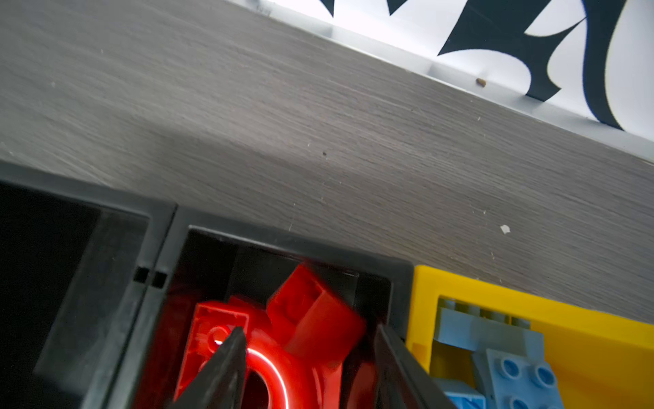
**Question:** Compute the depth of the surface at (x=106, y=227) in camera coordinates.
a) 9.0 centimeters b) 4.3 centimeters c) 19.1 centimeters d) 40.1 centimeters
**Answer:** c

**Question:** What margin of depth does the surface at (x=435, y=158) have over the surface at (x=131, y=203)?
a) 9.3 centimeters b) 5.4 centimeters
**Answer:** a

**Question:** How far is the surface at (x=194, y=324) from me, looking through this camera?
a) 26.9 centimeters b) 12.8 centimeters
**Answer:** b

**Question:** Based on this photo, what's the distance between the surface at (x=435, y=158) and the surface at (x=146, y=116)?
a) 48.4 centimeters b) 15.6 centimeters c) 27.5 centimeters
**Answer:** c

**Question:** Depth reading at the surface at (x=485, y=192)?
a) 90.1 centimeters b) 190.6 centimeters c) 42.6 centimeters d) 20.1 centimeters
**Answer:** d

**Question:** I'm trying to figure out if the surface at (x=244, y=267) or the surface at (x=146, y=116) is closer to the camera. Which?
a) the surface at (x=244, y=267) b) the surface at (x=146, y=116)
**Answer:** a

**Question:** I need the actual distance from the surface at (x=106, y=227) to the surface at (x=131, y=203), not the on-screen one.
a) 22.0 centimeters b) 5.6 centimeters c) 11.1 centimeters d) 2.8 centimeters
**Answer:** c

